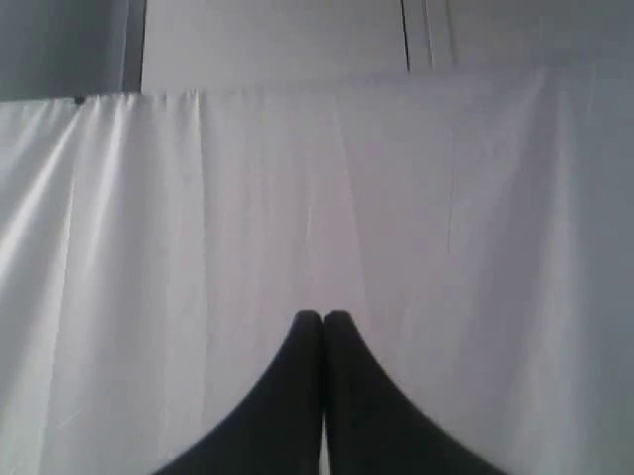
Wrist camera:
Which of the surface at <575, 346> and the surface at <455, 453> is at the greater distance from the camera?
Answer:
surface at <575, 346>
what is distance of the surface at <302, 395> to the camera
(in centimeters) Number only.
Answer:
8.0
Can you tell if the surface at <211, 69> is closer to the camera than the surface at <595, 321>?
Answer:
nope
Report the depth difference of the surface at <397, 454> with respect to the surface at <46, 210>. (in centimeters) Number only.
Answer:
-48.8
